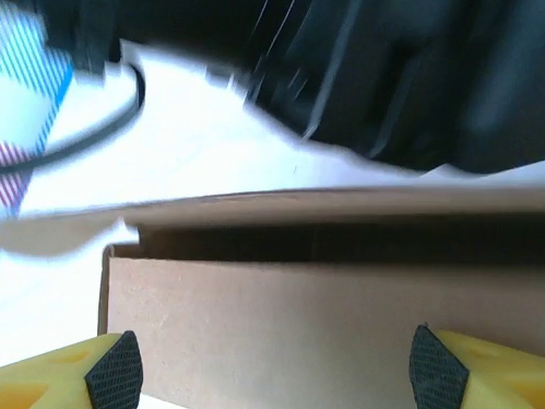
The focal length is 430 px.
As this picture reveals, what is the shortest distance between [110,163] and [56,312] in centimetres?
17.0

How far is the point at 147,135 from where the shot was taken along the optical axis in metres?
0.461

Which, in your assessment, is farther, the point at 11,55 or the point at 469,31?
the point at 11,55

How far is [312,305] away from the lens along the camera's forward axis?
11.0cm

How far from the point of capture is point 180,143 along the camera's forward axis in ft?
1.402

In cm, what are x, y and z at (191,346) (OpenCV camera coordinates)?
(-2.4, 4.2, 12.9)

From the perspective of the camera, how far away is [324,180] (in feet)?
1.057

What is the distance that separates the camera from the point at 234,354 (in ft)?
0.399

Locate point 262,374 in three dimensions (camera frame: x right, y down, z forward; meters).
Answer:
(-0.003, 0.046, 0.117)

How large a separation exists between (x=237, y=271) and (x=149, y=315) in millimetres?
39

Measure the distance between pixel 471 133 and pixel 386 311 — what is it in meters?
0.044

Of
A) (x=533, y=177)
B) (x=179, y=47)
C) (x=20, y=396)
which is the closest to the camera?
(x=20, y=396)

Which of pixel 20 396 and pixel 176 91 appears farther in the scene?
pixel 176 91

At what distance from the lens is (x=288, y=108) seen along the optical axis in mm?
90

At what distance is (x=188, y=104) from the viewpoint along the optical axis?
1.444 feet

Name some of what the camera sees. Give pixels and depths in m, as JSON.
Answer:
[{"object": "upright side wall", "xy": [306, 323], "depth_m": 0.111}]

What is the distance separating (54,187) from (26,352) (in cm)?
19.8

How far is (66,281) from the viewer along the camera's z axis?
0.462 meters
